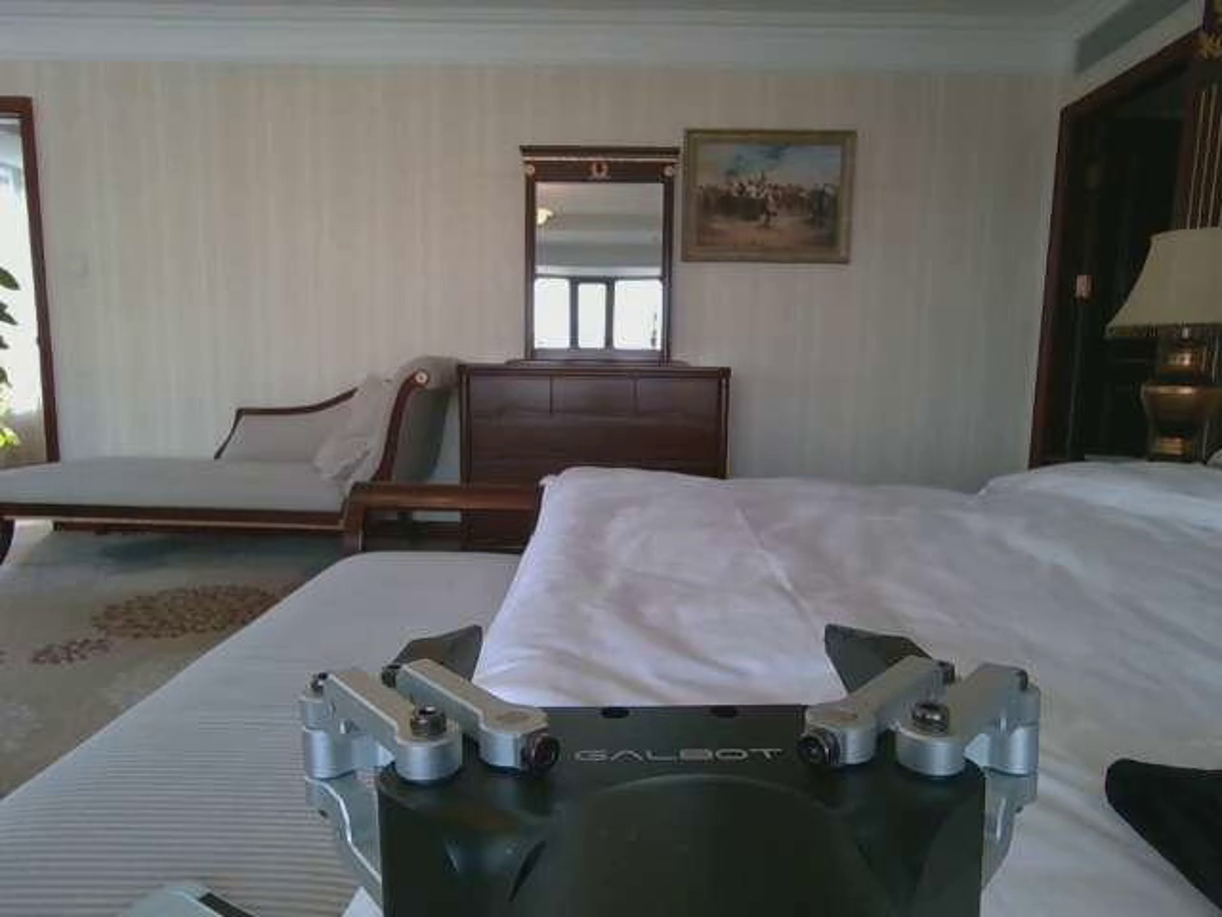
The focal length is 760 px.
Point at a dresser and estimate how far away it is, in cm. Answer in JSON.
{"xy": [537, 419], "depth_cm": 323.5}
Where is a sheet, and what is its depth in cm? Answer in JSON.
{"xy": [663, 587], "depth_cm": 85.2}
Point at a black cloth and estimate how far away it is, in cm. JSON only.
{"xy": [1169, 803], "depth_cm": 40.5}
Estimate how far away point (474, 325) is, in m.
3.662
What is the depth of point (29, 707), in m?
1.874
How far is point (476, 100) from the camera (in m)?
3.531
